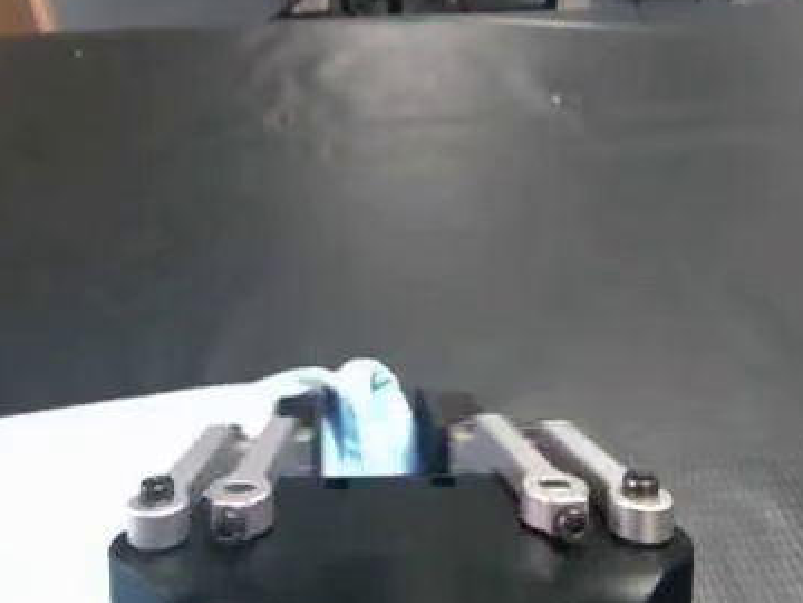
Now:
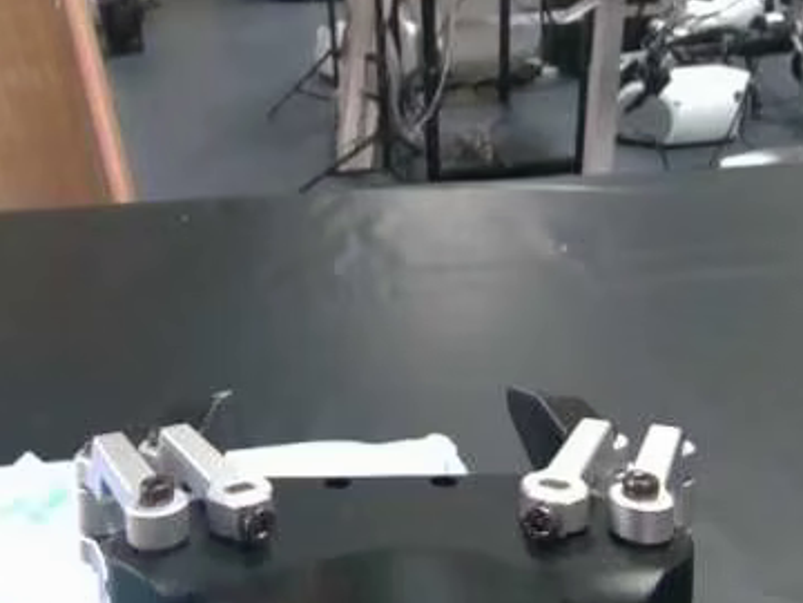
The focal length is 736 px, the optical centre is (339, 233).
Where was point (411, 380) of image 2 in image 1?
[356, 271]
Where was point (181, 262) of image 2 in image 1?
[67, 109]
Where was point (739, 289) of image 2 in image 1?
[775, 154]
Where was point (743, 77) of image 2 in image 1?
out of view
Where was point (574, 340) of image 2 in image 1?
[569, 218]
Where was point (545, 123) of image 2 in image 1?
out of view
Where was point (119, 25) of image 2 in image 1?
out of view
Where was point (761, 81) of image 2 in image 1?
out of view
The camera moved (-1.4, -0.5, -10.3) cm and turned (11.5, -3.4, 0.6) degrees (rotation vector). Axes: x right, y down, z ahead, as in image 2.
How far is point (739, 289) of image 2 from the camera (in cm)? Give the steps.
Same point in image 1: (775, 154)
Lens distortion: small
With the camera's turn undone = (775, 154) rotated by (-11.5, 3.4, -0.6) degrees = (835, 297)
Shift in x = 835 − 739 = 96 px
Pixels from centre = 835 − 339 = 496 px
Depth = (focal length × move right − pixels from centre × move ahead) / shift = (736 × (-1.4) − 496 × (-10.3)) / 96 = (-1030.4 − (-5108.8)) / 96 = 4078.4 / 96 = 42.5 cm
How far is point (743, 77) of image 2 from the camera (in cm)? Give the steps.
Same point in image 1: out of view, so can't triangulate
Estimated depth ≈ 257.5 cm
